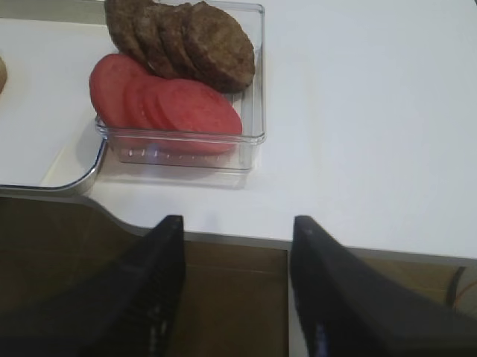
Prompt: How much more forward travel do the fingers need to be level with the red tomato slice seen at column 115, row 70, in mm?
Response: 208 millimetres in the pointing direction.

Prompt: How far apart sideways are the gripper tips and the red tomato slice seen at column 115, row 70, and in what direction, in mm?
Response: Around 102 millimetres to the left.

